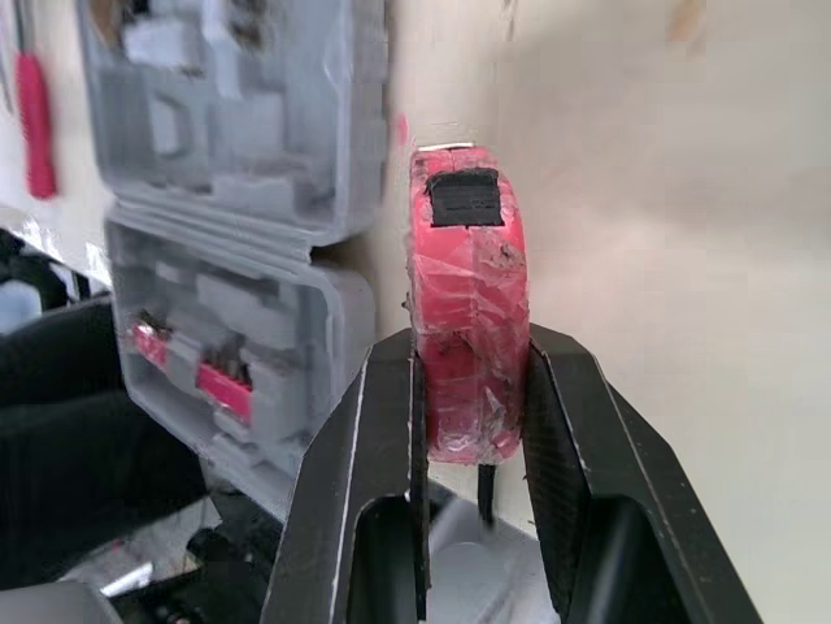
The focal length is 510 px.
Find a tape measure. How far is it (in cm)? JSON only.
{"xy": [470, 298], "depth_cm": 7.6}
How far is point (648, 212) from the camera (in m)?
0.120
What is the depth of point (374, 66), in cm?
14.6
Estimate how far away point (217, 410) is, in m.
0.245
